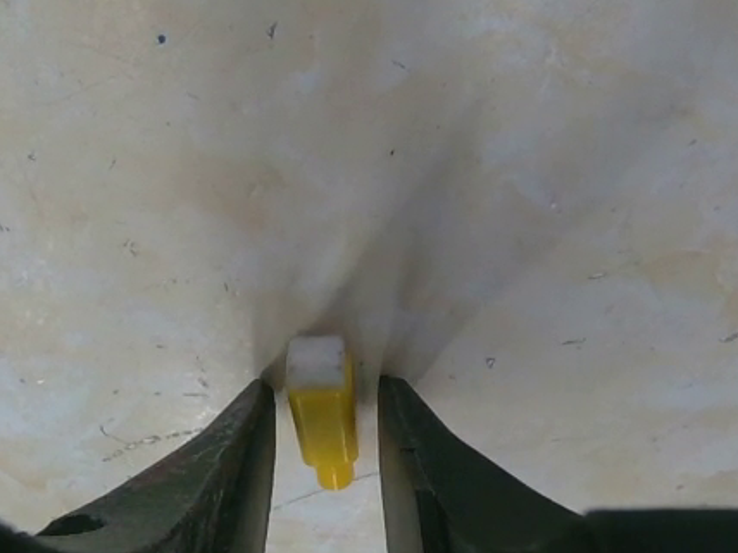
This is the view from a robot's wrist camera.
Question: Checking: how far is the small yellow pen cap at pixel (323, 412) from my camera right now in m?
Answer: 0.140 m or so.

Question: Work out whether point (326, 295) or point (695, 455) is the more distant one.
Answer: Point (695, 455) is more distant.

Question: Depth estimate for point (557, 74), please. (in m)
Answer: About 0.106 m.

